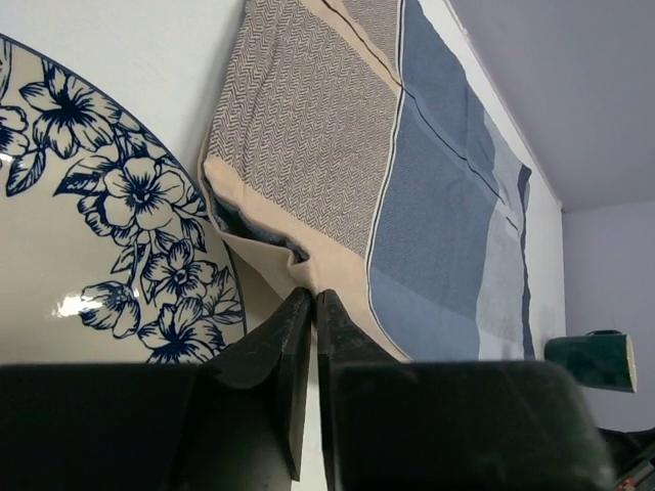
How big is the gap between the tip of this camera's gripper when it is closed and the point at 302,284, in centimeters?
0.6

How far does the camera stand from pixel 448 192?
40.4cm

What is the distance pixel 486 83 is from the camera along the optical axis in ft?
1.897

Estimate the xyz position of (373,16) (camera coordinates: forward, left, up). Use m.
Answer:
(0.340, -0.036, 0.201)

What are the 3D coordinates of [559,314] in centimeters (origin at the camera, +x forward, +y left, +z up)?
(73.3, -42.2, -11.6)

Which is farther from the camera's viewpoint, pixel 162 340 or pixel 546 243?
pixel 546 243

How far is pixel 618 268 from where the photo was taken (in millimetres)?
807

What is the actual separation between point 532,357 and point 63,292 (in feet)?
1.887

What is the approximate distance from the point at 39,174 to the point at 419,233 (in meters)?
0.275

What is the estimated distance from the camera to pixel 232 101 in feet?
0.712

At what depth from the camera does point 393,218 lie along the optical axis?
1.054 feet

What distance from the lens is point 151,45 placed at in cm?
18.7

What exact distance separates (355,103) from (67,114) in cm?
20.6

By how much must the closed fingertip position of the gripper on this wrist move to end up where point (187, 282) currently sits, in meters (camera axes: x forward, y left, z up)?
(0.025, 0.056, 0.003)

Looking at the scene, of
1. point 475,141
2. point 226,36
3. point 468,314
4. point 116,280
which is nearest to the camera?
point 116,280

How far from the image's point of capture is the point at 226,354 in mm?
86

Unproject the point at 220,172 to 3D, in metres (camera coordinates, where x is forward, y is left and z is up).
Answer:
(0.200, 0.055, 0.039)

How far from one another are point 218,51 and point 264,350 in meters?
0.190

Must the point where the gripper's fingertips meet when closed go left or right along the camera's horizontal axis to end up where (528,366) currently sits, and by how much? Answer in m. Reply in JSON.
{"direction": "right", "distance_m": 0.023}

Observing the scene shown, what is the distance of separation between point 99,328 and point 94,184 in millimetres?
55

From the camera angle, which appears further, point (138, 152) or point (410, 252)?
point (410, 252)

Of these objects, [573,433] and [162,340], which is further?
[162,340]

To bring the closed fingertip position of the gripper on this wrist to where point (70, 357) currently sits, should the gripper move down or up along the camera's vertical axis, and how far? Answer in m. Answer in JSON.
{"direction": "down", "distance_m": 0.022}

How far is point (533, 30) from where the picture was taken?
0.538m

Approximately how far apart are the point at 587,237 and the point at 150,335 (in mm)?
951

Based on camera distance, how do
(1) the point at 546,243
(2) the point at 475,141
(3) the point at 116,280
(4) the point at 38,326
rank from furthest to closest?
(1) the point at 546,243
(2) the point at 475,141
(3) the point at 116,280
(4) the point at 38,326

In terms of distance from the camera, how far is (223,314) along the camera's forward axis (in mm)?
180
